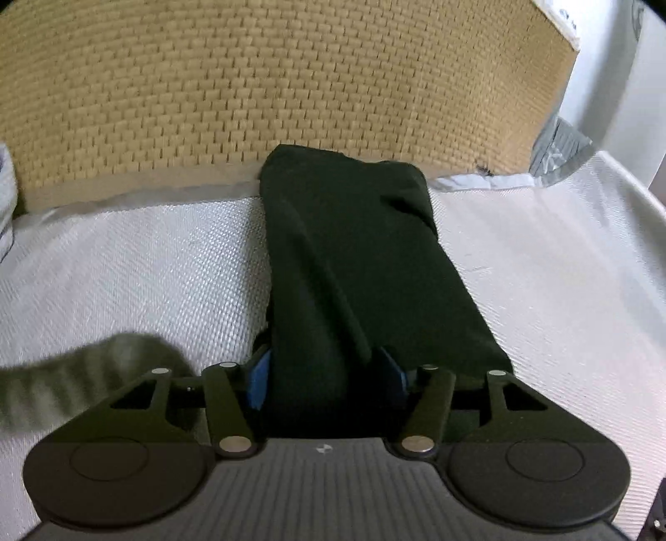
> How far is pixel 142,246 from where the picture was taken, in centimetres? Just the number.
25.1
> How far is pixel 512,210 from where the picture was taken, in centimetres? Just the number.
41.1
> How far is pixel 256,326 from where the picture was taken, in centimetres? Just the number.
21.2
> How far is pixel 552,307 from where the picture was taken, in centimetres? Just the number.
29.0
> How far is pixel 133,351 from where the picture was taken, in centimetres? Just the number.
17.5
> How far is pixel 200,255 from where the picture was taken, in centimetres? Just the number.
25.6
